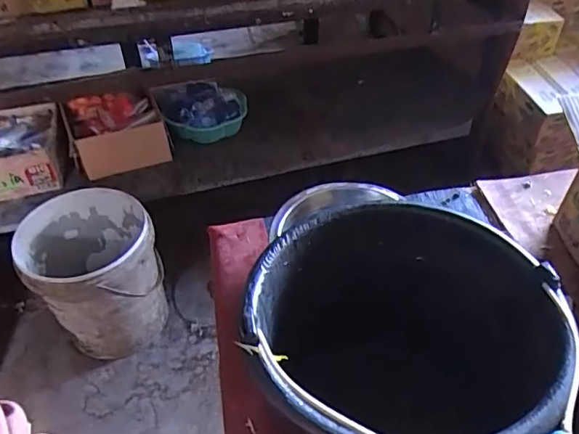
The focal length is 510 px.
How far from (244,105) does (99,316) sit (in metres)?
0.731

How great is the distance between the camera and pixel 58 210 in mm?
1353

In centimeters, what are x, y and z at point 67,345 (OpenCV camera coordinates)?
(-60.2, 35.1, 144.4)

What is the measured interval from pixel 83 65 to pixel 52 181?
1.131 meters

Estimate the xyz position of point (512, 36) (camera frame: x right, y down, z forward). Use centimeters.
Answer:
(69.2, -56.0, 154.0)

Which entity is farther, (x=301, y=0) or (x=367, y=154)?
(x=367, y=154)

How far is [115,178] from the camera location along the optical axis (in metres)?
1.409

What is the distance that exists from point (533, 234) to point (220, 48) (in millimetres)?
1951

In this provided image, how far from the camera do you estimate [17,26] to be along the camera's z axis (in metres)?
1.122

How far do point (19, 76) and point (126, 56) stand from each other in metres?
0.692

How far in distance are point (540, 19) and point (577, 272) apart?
1424mm

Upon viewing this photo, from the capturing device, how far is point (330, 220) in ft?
1.698

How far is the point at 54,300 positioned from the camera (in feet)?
3.928

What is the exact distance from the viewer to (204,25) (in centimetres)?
114.3

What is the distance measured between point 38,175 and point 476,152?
4.368 feet

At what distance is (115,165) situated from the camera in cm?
147.9

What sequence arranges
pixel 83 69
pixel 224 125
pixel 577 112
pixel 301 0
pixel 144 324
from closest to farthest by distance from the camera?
1. pixel 577 112
2. pixel 301 0
3. pixel 144 324
4. pixel 224 125
5. pixel 83 69

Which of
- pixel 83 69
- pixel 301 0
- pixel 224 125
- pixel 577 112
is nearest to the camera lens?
pixel 577 112

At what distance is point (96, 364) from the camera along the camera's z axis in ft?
4.577

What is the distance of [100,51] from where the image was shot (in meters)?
2.183

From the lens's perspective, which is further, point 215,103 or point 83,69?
point 83,69

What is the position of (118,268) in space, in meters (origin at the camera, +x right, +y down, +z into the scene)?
(-0.384, 0.115, 1.187)
